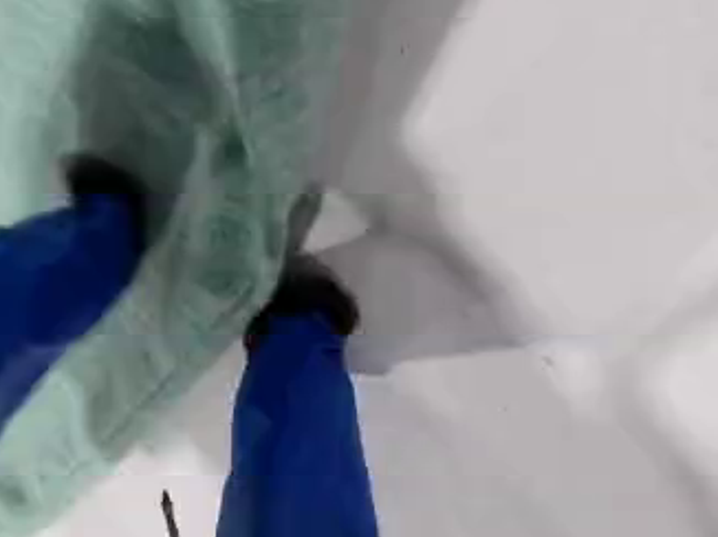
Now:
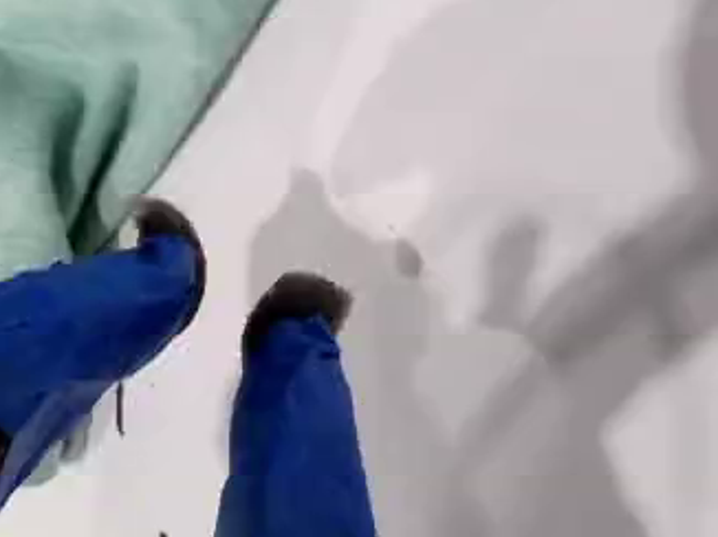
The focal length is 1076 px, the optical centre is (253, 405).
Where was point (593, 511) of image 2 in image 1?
out of view
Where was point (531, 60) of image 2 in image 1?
[667, 160]
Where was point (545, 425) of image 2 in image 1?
out of view
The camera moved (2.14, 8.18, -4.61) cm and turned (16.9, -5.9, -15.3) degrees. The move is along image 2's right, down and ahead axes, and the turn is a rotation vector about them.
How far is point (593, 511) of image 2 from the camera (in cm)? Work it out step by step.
Match in image 1: out of view, so can't triangulate
Depth ~ 17.5 cm
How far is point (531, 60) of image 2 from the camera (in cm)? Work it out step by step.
Match in image 1: (667, 160)
Lens distortion: small
With the camera's turn undone = (667, 160) rotated by (-16.9, 5.9, 15.3) degrees = (805, 612)
Disparity in y = 612 - 60 = 552 px
Pixels from centre = 612 - 405 = 207 px
Depth = (focal length * move down - pixels from centre * move ahead) / disparity = (1076 * 8.18 - 207 * (-4.61)) / 552 = (8801.68 - (-954.27)) / 552 = 9755.95 / 552 = 17.7 cm
